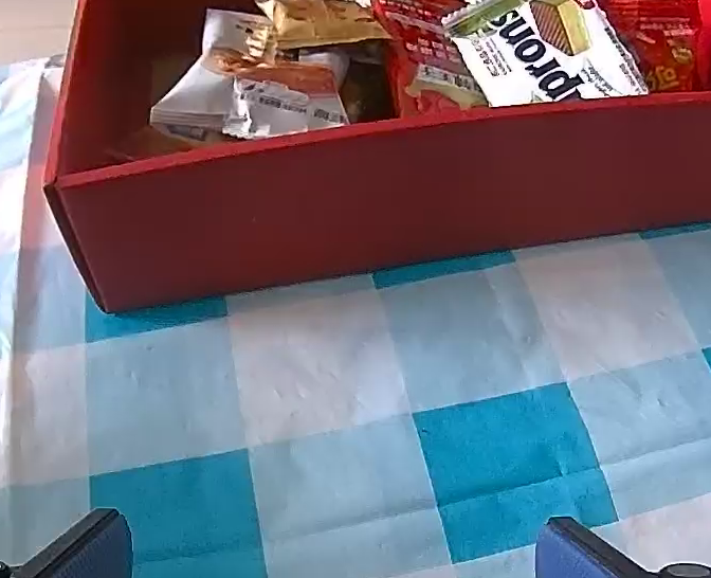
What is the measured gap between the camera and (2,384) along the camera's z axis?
275 mm

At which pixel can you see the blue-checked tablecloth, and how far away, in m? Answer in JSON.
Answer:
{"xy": [448, 437], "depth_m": 0.256}

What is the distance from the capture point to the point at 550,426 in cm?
25.7

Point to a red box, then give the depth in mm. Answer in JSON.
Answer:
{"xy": [426, 204], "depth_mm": 279}

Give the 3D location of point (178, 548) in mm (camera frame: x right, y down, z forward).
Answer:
(-56, 81, 236)

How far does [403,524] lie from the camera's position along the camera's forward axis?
239 millimetres

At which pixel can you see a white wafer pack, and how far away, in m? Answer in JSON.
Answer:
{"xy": [553, 46], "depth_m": 0.291}

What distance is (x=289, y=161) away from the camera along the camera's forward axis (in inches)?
9.95

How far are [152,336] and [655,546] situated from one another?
0.191 meters

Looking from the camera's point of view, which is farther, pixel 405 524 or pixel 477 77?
pixel 477 77

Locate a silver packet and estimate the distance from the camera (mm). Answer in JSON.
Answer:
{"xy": [247, 88], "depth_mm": 263}

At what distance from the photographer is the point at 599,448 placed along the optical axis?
0.251 metres

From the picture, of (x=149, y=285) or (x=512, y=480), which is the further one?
(x=149, y=285)

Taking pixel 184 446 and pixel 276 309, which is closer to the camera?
pixel 184 446

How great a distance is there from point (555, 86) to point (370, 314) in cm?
11.3

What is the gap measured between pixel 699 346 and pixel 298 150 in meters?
0.161

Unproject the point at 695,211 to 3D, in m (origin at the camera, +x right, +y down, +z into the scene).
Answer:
(0.140, -0.034, 0.306)

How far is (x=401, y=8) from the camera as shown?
1.159 feet

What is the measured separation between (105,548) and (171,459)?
0.137 metres

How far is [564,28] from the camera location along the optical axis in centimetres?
29.0

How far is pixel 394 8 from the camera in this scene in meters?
0.351
